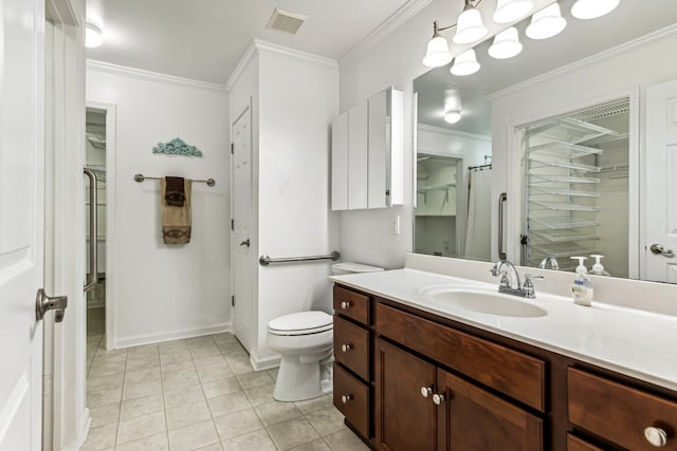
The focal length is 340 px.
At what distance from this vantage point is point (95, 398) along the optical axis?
2.08m

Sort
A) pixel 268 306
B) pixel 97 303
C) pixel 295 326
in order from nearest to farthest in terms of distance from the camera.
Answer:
pixel 295 326 → pixel 268 306 → pixel 97 303

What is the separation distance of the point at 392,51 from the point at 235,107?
5.11ft

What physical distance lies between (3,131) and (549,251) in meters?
1.66

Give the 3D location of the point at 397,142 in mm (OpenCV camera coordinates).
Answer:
(361, -513, 2088)

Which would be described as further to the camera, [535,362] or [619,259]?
[619,259]

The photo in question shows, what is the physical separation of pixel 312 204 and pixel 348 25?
1248 millimetres

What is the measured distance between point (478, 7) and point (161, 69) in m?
2.52

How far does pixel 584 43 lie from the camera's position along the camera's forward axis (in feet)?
4.17

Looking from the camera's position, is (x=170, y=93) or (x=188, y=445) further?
(x=170, y=93)

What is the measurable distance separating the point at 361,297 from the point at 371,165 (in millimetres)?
959

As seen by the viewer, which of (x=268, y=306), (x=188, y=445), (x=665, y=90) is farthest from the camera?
(x=268, y=306)

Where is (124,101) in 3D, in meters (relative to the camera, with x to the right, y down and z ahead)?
(-1.82, -1.05, 2.89)

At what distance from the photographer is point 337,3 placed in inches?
78.2

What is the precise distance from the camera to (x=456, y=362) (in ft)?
3.55

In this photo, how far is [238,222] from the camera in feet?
9.91

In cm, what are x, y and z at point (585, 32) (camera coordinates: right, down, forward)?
(92, -72, 127)

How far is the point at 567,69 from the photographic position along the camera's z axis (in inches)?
51.9

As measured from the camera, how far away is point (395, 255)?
218 cm

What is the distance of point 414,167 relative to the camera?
6.77 ft

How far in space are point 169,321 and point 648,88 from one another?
3485 millimetres

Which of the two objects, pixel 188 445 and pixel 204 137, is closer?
pixel 188 445

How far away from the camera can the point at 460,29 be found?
1516 millimetres
